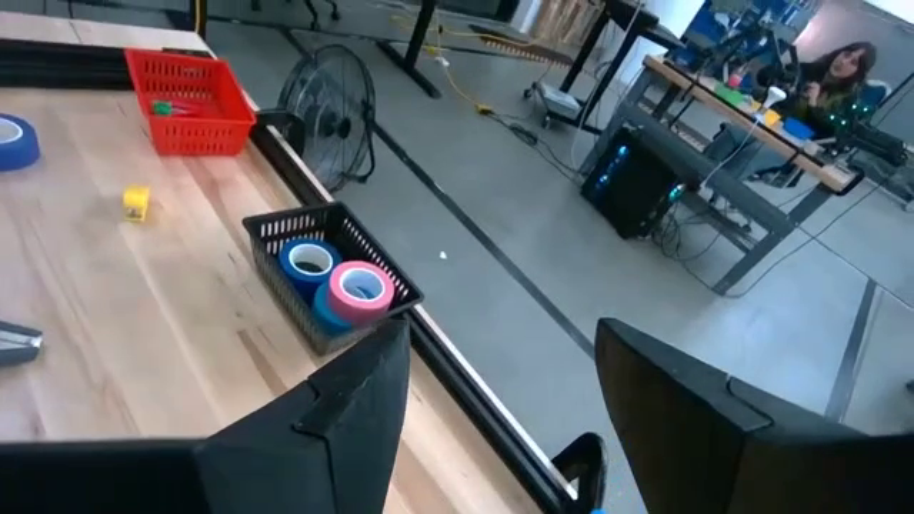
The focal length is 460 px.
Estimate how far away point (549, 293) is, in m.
2.111
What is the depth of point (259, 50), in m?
2.628
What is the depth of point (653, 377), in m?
0.079
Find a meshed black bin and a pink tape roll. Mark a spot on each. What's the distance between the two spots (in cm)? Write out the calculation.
Meshed black bin: pixel (329, 223), depth ~ 50.8 cm
Pink tape roll: pixel (360, 280), depth ~ 45.4 cm
Gap in the image plane ~ 7.6 cm
Depth gap = 50.8 - 45.4 = 5.4 cm
Straight-line distance = sqrt(gap in the image plane**2 + depth gap**2) = sqrt(7.6**2 + 5.4**2) = 9.3 cm
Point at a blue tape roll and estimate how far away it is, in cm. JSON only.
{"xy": [20, 152], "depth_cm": 43.2}
